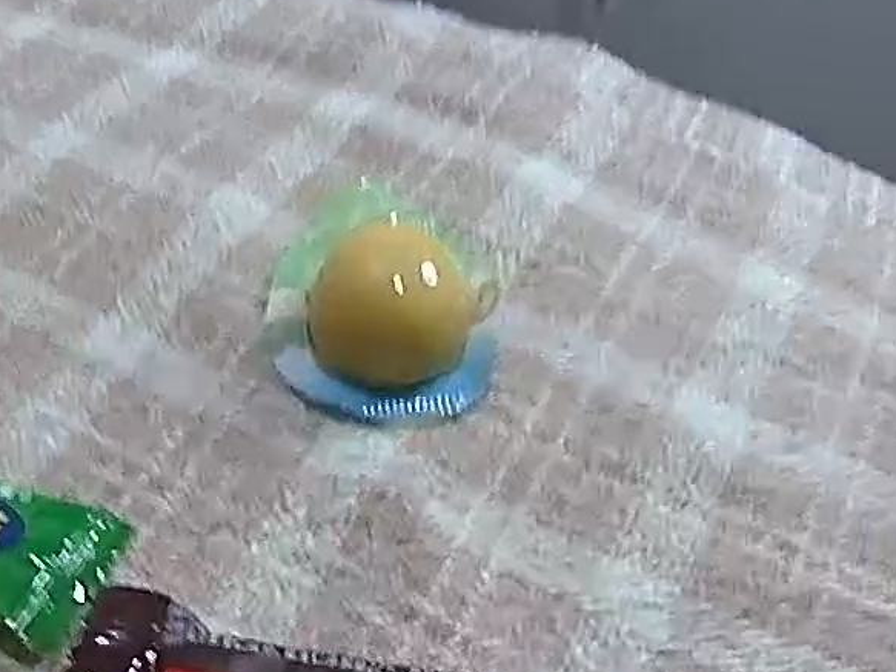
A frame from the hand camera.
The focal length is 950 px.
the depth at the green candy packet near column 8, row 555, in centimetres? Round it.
~12 centimetres
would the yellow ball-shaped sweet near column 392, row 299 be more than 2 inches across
no
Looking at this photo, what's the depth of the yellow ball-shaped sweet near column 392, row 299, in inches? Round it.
~6 inches
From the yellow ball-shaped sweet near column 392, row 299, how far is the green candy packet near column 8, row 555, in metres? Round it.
~0.07 metres
